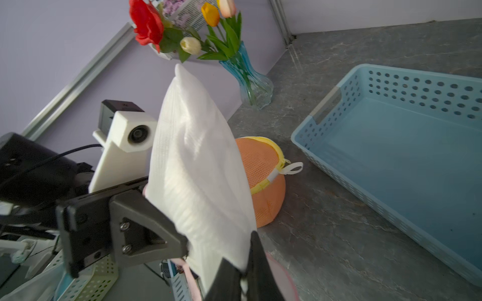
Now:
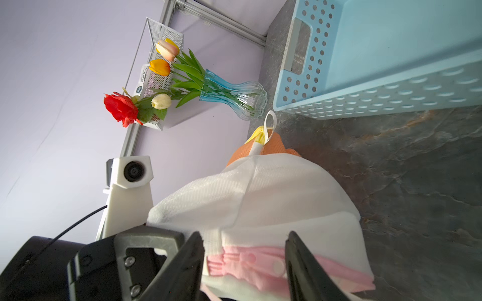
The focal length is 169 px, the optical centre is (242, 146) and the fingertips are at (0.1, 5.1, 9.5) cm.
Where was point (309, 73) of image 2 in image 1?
[322, 127]
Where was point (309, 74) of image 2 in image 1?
[321, 128]
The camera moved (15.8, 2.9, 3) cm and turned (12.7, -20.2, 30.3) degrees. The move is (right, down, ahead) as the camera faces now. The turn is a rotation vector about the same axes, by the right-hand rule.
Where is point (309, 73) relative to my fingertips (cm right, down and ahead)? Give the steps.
In image 1: (322, 127)
Lens distortion: small
Without the rotation = (322, 127) rotated by (-12.7, 20.2, -30.3) degrees = (389, 99)
Shift in x = 389 − 309 = 80 px
Pixels from centre = 389 − 242 = 147 px
Depth = (focal length × move right − pixels from centre × move ahead) ÷ shift = (169 × 15.8 − 147 × 3) ÷ 80 = (2670.2 − 441) ÷ 80 = 2229.2 ÷ 80 = 27.9 cm
Right of the camera ≈ 11.1 cm
Down from the camera ≈ -11.2 cm
From the fingertips = (right, down, depth) − fingertips = (11.1, -11.2, 27.9) − (0.1, 5.1, 9.5) = (11.0, -16.3, 18.4) cm
Between the fingers? no
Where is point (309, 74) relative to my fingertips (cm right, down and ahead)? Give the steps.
In image 1: (321, 128)
Lens distortion: small
Without the rotation = (321, 128) rotated by (-12.7, 20.2, -30.3) degrees = (388, 101)
Shift in x = 388 − 309 = 79 px
Pixels from centre = 388 − 242 = 146 px
Depth = (focal length × move right − pixels from centre × move ahead) ÷ shift = (169 × 15.8 − 146 × 3) ÷ 79 = (2670.2 − 438) ÷ 79 = 2232.2 ÷ 79 = 28.3 cm
Right of the camera ≈ 11.3 cm
Down from the camera ≈ -11.1 cm
From the fingertips = (right, down, depth) − fingertips = (11.3, -11.1, 28.3) − (0.1, 5.1, 9.5) = (11.2, -16.2, 18.8) cm
Between the fingers? no
